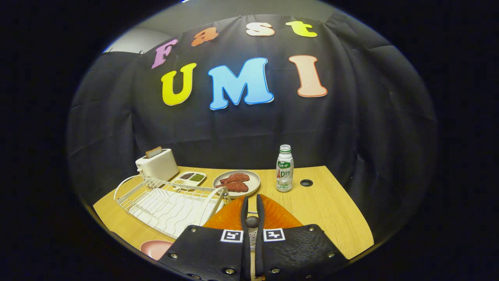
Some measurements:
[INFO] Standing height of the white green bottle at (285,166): 0.200 m
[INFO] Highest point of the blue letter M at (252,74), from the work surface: 0.651 m
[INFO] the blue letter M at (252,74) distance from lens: 0.556 m
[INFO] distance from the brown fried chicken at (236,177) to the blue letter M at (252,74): 0.580 m
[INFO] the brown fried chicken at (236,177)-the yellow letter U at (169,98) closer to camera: the brown fried chicken
